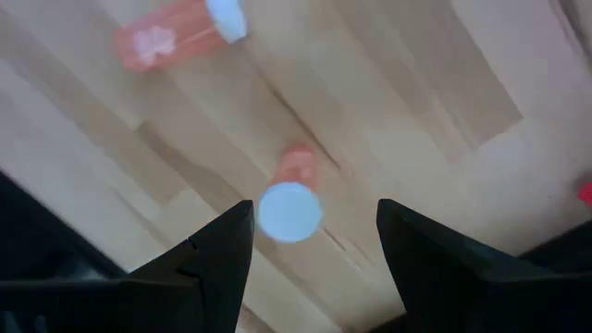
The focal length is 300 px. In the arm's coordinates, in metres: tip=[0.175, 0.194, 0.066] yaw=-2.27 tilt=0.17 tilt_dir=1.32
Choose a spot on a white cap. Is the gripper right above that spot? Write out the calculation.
White cap: pixel (290, 212)
Spot straight below the gripper: (331, 143)
Offset right in the image ≈ -0.014 m
Offset up in the image ≈ -0.009 m
Image right, in the arm's axes = (cos(yaw), sin(yaw)) = (cos(-2.27), sin(-2.27)) = (-0.644, -0.765)
Image up, in the arm's axes = (-sin(yaw), cos(yaw)) = (0.765, -0.644)
Move = offset right × image right + offset up × image up = -0.014 × (-0.644, -0.765) + (-0.009) × (0.765, -0.644) = (0.002, 0.017) m
New position = tip + move = (0.175, 0.194) + (0.002, 0.017) = (0.177, 0.211) m
Length of the move = √(0.002² + 0.017²) = 0.017 m
Lined up (within 0.02 m)? 0.017 < 0.02, so yes
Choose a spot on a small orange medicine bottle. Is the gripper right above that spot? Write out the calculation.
Small orange medicine bottle: pixel (196, 26)
Spot straight below the gripper: (331, 143)
Offset right in the image ≈ -0.075 m
Offset up in the image ≈ 0.063 m
Image right, in the arm's axes = (cos(yaw), sin(yaw)) = (cos(-2.27), sin(-2.27)) = (-0.644, -0.765)
Image up, in the arm's axes = (-sin(yaw), cos(yaw)) = (0.765, -0.644)
Move = offset right × image right + offset up × image up = -0.075 × (-0.644, -0.765) + 0.063 × (0.765, -0.644) = (0.096, 0.017) m
New position = tip + move = (0.175, 0.194) + (0.096, 0.017) = (0.271, 0.211) m
Length of the move = √(0.096² + 0.017²) = 0.097 m
Lined up (within 0.02 m)? 0.097 ≥ 0.02, so no
